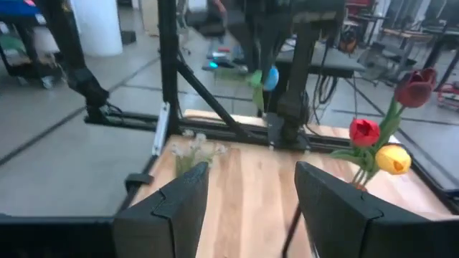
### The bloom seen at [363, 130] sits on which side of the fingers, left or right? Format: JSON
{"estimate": "right"}

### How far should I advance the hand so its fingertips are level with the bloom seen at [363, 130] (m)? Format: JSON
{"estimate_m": 0.156}

